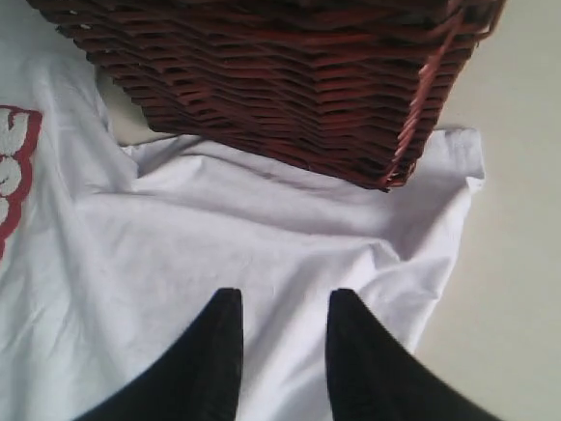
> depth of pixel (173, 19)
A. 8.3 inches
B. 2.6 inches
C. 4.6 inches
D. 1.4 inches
A. 8.3 inches
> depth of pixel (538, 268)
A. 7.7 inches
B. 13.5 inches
B. 13.5 inches
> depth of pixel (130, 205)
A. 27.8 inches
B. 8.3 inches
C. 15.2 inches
C. 15.2 inches
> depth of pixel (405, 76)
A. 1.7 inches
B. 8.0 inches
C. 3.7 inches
B. 8.0 inches
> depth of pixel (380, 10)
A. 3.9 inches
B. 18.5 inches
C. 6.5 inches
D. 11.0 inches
C. 6.5 inches
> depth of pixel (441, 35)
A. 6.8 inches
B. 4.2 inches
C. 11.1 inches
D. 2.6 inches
A. 6.8 inches
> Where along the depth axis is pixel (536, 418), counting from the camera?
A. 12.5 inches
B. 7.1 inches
A. 12.5 inches
